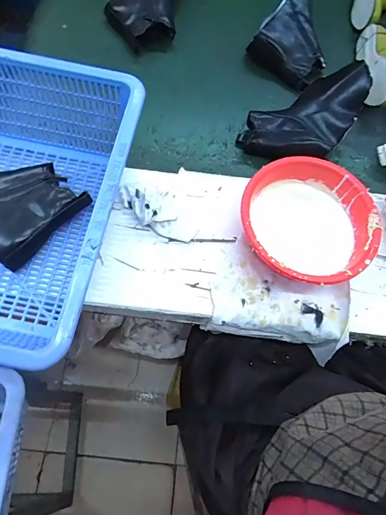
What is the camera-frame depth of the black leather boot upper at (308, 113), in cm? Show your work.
Opposite edges: (236, 145), (372, 80)
True size parallel to the image plane ≈ 27.2 cm
Size in the image = √((372 − 236)² + (145 − 80)²) = 151 px
Focal length ≈ 350 px
Distance from the camera = focal length × true size ÷ size in the image = 350 × 27.2 ÷ 151 = 63.0 cm
